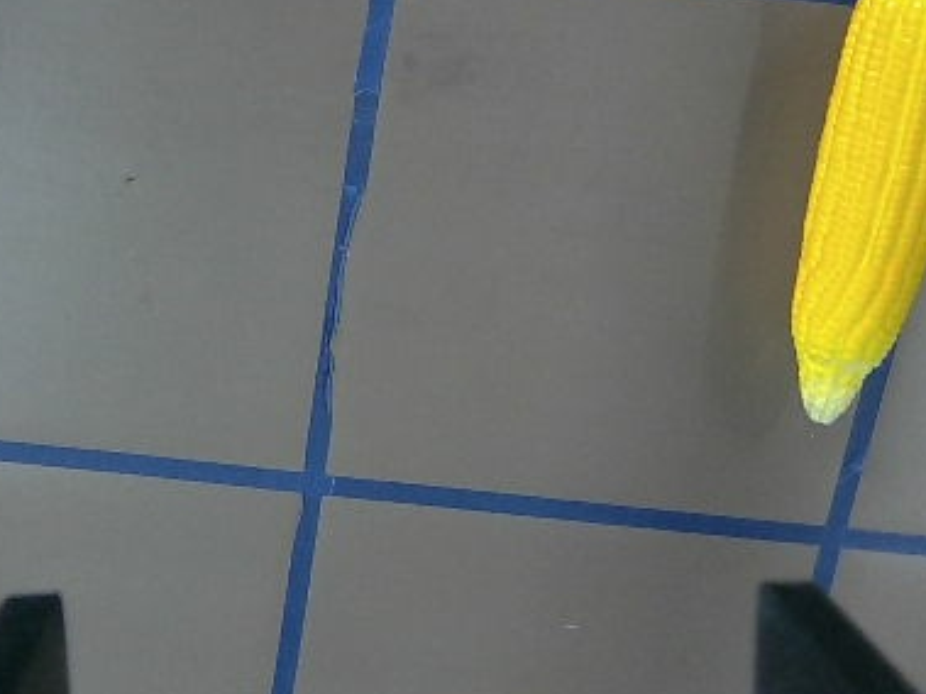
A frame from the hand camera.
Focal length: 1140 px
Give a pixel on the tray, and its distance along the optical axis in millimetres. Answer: Tray not found.
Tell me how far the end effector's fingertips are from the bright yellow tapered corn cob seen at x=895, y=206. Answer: 342 mm.
